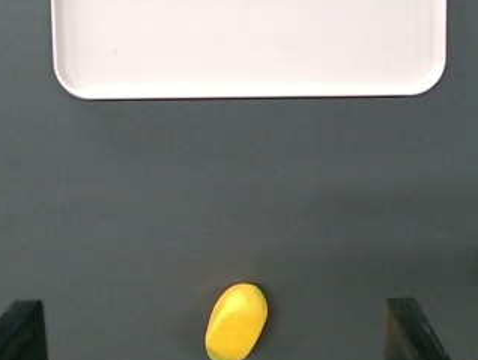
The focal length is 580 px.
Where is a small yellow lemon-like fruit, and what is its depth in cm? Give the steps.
Position in the image: (236, 326)
Endpoints: (212, 312), (260, 336)
Size in pixels = √((260 − 212)² + (336 − 312)²) = 54 px
Actual size ≈ 5.0 cm
Depth = focal length × actual size ÷ size in pixels = 580 × 5.0 ÷ 54 = 53.7 cm
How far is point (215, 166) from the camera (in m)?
0.569
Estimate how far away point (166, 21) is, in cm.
55.5
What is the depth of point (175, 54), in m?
0.558
